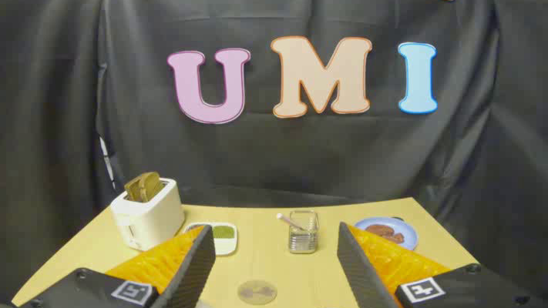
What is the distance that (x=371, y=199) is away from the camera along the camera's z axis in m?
0.961

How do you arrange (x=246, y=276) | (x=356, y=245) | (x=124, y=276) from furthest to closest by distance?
(x=246, y=276) → (x=356, y=245) → (x=124, y=276)

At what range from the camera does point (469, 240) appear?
3.050 feet

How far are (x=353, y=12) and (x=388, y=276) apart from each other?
0.943m

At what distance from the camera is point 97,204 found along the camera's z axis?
0.875 m

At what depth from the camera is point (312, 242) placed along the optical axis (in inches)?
23.92

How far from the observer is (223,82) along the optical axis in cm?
82.9

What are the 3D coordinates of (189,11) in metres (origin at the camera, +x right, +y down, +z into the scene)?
(-0.316, -0.579, 0.740)

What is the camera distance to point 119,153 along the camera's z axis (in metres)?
0.903

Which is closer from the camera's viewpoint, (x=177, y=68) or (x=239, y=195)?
(x=177, y=68)

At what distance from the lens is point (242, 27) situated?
76.0 centimetres

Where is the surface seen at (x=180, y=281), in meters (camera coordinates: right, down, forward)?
(-0.038, 0.061, 0.087)

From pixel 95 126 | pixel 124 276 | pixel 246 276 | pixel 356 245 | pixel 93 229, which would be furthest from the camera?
pixel 95 126

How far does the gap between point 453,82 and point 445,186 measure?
52.7 centimetres

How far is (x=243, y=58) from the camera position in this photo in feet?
2.620

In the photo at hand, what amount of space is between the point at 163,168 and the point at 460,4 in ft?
5.093

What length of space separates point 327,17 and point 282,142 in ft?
1.783

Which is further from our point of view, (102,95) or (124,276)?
(102,95)

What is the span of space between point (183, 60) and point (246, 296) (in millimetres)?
850

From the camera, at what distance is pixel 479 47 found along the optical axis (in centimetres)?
75.3

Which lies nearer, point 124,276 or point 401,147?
point 124,276

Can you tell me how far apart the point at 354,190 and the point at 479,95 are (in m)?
0.767

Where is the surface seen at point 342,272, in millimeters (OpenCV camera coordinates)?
(162, 338, 538)
